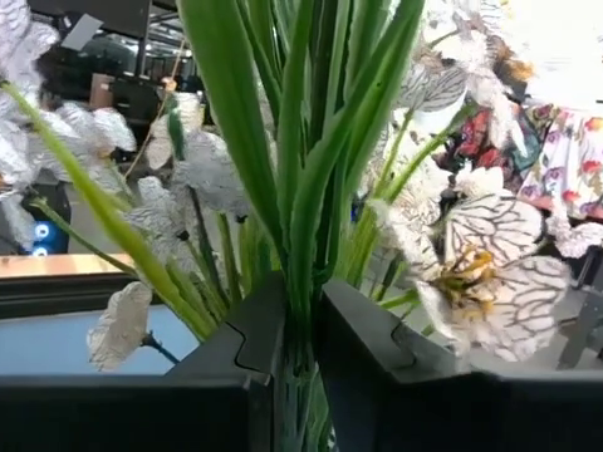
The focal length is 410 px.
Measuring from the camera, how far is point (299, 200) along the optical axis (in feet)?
0.279

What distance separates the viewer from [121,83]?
3603 mm

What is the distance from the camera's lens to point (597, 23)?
12.882 feet

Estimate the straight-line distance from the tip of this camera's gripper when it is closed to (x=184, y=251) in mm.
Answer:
37

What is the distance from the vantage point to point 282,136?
0.271ft

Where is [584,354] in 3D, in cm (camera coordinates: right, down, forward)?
(166.5, 76.0, 253.3)

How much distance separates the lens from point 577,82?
12.778 ft

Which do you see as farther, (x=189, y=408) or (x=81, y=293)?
(x=81, y=293)

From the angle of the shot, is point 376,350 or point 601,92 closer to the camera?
point 376,350

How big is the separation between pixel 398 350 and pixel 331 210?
34 mm

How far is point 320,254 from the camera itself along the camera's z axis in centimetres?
9.2

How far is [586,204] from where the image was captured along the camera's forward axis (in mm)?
3726

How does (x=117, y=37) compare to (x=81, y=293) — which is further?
(x=117, y=37)

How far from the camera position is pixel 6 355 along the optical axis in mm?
399

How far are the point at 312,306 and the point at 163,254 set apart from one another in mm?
48

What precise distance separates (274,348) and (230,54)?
0.176 ft

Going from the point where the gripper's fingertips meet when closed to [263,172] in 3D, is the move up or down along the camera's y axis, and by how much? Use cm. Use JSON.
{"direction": "up", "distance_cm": 2.8}

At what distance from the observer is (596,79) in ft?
12.657

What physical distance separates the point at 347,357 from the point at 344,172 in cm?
3.7

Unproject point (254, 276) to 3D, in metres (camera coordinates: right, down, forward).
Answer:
(-0.013, 0.014, 0.109)

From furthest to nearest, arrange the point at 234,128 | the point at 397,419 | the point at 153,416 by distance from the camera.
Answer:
the point at 234,128 → the point at 397,419 → the point at 153,416

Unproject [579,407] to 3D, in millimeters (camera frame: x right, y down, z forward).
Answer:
(24, 15, 36)

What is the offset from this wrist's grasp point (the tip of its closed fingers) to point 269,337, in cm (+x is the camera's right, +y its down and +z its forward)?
(-0.7, 0.1, -4.1)

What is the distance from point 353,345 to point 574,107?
15.051ft

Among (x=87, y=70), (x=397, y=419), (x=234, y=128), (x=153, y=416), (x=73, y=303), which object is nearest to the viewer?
(x=153, y=416)

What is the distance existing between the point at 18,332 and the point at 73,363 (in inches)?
3.54

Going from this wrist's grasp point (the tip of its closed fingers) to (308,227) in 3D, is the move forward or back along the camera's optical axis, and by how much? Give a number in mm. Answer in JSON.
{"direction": "back", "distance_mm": 23}
